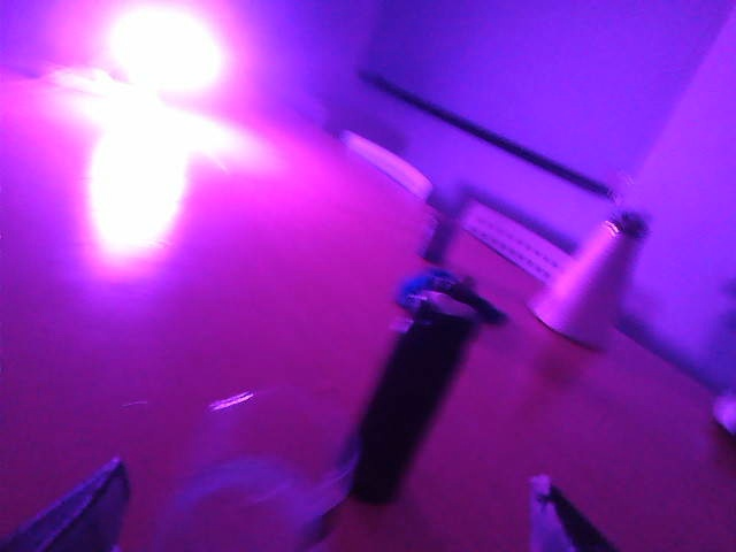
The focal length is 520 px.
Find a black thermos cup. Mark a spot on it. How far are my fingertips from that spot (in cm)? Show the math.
Where the fingertips would meet: pixel (326, 486), depth: about 9.5 cm
Black thermos cup: pixel (426, 359), depth: about 43.7 cm
Ahead = object depth - fingertip depth = 43.7 - 9.5 = 34.2 cm
Right of the fingertips: about 5.0 cm
Down from the fingertips: about 3.1 cm
Distance = sqrt(ahead^2 + right^2 + down^2) = sqrt(34.2^2 + 5.0^2 + 3.1^2) = 34.7 cm
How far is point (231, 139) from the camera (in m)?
1.61
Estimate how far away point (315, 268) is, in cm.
94.5
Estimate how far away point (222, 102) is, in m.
2.09
